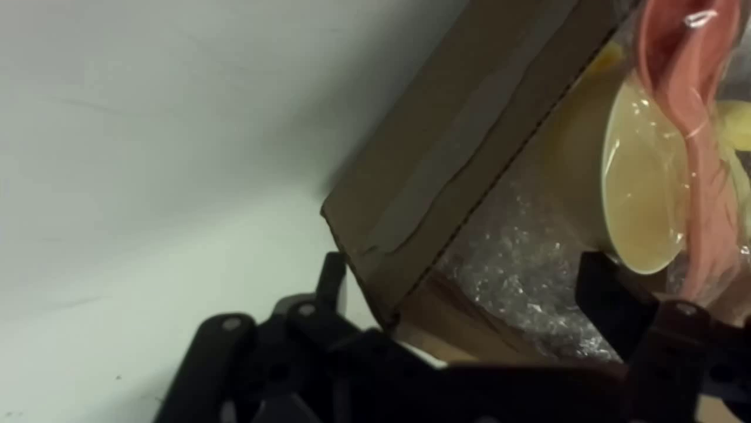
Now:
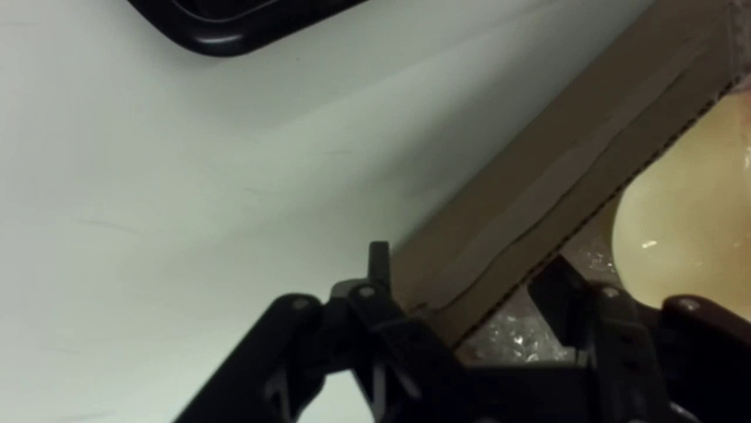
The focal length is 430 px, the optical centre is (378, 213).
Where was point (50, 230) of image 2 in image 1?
[14, 109]
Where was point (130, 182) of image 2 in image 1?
[104, 56]
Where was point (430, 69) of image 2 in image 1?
out of view
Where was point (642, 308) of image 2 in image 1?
on the gripper
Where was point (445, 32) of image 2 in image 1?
out of view
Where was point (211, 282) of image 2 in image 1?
[200, 167]
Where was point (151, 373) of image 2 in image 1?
[143, 260]
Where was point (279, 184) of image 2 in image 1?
[268, 64]
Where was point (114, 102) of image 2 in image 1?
out of view
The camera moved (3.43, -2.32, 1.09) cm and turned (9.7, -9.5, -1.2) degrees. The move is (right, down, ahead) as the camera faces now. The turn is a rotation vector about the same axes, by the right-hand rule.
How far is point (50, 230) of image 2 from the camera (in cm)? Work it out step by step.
In image 1: (14, 109)
Lens distortion: small
Without the rotation = (14, 109) rotated by (-9.7, 9.5, 1.2) degrees = (130, 185)
Parallax in x = 130 - 50 = 80 px
Pixels from centre = 130 - 378 = -248 px
Depth = (focal length × move right - pixels from centre × move ahead) / parallax = (430 × 3.43 - (-248) × 1.09) / 80 = (1474.9 - (-270.32)) / 80 = 1745.22 / 80 = 21.8 cm
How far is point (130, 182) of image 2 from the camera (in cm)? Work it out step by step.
In image 1: (104, 56)
Lens distortion: small
Without the rotation = (104, 56) rotated by (-9.7, 9.5, 1.2) degrees = (207, 139)
Parallax in x = 207 - 130 = 77 px
Pixels from centre = 207 - 378 = -171 px
Depth = (focal length × move right - pixels from centre × move ahead) / parallax = (430 × 3.43 - (-171) × 1.09) / 77 = (1474.9 - (-186.39)) / 77 = 1661.29 / 77 = 21.6 cm
